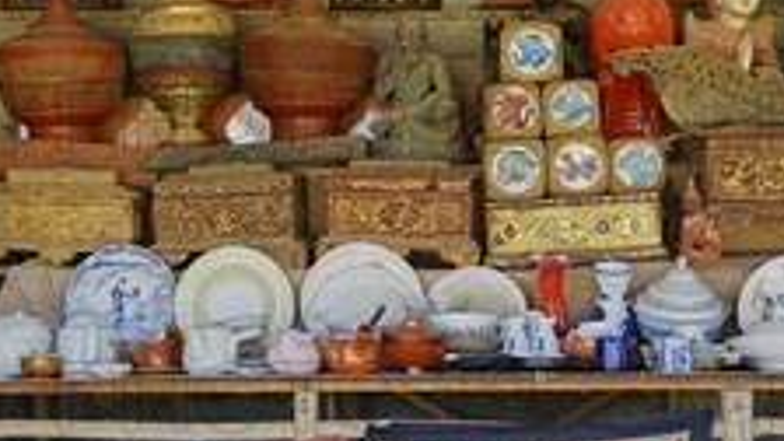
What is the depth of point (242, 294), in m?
4.367
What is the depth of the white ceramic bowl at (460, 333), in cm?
409.4
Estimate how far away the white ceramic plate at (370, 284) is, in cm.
433.6
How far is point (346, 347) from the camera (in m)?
3.830
